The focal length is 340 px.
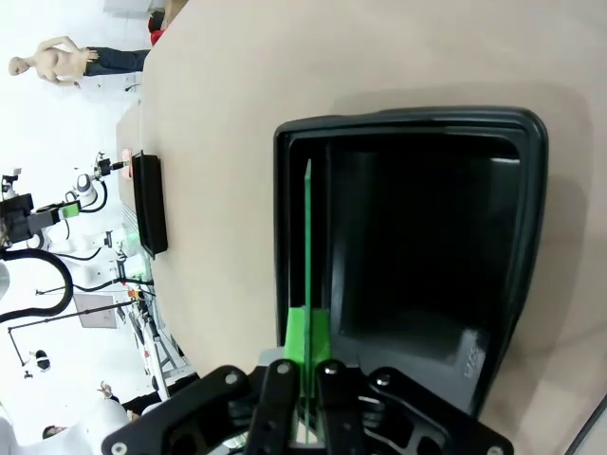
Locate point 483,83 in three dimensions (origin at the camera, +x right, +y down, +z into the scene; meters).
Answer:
(0.070, -0.060, 0.113)

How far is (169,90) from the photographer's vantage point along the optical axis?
0.448 meters

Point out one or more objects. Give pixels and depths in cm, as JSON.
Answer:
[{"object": "tray", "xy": [417, 256], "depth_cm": 15.2}]

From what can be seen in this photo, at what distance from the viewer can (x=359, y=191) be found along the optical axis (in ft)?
0.577

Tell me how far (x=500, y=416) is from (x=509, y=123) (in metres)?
0.125

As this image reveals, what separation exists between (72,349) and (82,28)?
9.688 ft

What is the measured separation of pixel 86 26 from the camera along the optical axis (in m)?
2.256

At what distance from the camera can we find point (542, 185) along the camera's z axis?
0.264 feet

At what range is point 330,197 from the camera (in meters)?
0.195

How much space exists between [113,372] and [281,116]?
11.204ft

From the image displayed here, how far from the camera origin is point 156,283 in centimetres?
70.7

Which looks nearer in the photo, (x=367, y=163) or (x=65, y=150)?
(x=367, y=163)

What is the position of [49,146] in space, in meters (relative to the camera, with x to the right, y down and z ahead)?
(-2.268, -0.793, 2.339)

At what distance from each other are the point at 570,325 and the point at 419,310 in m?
0.072

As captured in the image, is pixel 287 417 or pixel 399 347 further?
pixel 399 347

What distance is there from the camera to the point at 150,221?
20.44 inches

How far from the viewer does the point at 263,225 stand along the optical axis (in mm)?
267

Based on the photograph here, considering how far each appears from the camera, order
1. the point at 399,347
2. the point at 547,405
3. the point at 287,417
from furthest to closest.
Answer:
1. the point at 399,347
2. the point at 547,405
3. the point at 287,417
